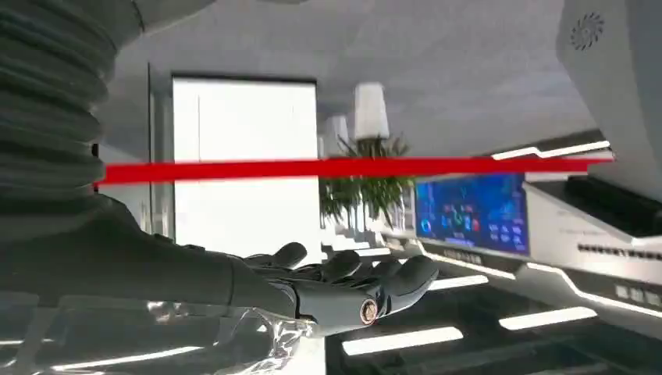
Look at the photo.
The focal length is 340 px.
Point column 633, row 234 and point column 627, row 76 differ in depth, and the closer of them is point column 633, row 234.
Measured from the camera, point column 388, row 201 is 277.8 centimetres away.
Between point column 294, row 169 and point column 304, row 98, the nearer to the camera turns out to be point column 294, row 169.
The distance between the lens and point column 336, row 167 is 92.2 centimetres.
